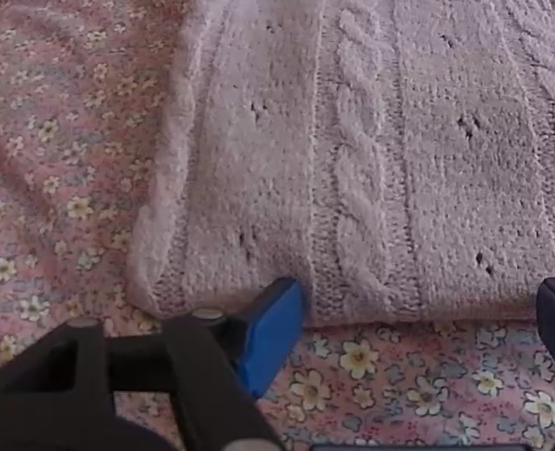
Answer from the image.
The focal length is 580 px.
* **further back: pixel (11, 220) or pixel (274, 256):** pixel (11, 220)
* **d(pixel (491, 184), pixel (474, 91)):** 0.041 meters
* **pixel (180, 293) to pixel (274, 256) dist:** 0.032 meters
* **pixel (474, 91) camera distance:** 0.191 meters
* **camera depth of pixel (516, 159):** 0.172 meters
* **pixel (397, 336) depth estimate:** 0.167 meters
